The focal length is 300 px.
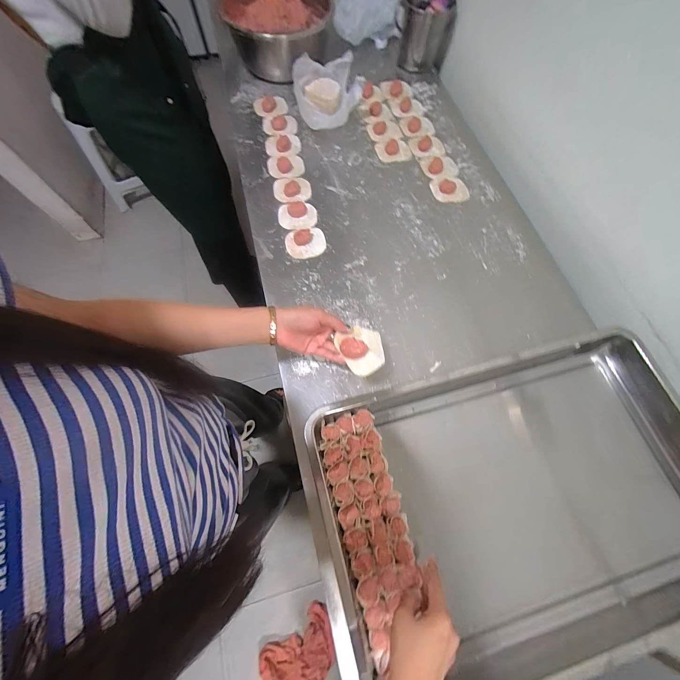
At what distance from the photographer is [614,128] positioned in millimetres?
986

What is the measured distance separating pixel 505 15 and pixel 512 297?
2.535ft

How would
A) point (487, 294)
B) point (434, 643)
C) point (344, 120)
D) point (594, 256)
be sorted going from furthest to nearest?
point (594, 256)
point (344, 120)
point (487, 294)
point (434, 643)

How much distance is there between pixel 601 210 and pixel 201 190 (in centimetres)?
146.0

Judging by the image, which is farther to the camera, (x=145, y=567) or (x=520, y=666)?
(x=520, y=666)

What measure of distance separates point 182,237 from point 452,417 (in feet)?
6.033

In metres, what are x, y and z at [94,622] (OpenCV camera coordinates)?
(-0.121, 0.139, 0.146)

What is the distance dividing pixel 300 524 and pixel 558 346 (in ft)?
3.489

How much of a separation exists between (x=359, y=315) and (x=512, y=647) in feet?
1.710

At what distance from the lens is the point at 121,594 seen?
0.524 feet

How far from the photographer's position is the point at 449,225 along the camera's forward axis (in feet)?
2.140

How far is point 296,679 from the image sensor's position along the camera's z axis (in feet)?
3.088

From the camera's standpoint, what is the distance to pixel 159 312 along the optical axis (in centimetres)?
36.4

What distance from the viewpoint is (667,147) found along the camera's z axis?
966mm

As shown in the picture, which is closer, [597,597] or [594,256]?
[597,597]

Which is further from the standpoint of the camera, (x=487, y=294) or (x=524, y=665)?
(x=487, y=294)

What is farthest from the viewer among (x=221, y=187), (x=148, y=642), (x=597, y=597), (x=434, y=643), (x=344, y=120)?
(x=221, y=187)

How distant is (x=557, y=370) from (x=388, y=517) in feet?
1.299

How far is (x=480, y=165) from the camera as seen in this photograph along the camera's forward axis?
728 mm

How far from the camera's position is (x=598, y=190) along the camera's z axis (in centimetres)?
112.0

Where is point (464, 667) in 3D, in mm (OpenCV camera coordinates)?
(159, 420, 381)

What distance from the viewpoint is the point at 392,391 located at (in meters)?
0.463

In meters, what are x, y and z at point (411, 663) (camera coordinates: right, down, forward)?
(0.072, 0.325, 0.298)
